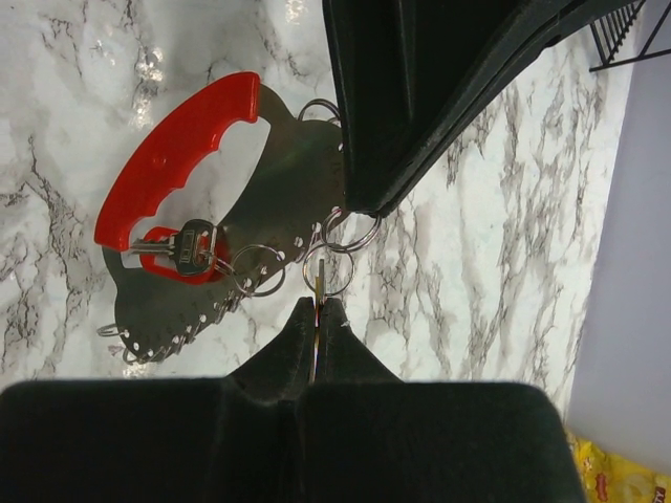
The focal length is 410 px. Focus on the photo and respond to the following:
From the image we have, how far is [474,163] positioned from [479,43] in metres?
0.305

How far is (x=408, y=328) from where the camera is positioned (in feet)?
1.271

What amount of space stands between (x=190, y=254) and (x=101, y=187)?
4.10 inches

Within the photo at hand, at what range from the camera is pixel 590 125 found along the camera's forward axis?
51.3 centimetres

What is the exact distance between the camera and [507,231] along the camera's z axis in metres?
0.451

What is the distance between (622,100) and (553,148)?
0.575ft

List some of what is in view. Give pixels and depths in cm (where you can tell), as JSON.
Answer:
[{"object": "dark-headed key", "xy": [188, 249], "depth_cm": 17.0}, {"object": "thin edge-on key", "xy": [318, 282]}]

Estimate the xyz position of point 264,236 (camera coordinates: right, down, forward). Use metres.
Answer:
(-0.029, -0.007, 0.161)

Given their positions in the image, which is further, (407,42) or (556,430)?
(407,42)

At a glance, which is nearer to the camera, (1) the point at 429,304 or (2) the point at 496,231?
(1) the point at 429,304

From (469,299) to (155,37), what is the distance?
1.170 ft

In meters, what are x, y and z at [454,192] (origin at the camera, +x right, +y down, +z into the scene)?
(0.111, -0.059, 0.394)

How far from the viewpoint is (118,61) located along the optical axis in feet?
0.748

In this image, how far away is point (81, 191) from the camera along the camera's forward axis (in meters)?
0.227

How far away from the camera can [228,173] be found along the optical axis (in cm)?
27.1

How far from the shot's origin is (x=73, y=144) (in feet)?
0.730

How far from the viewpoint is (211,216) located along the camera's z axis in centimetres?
27.0

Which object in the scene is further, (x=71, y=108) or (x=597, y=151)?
(x=597, y=151)
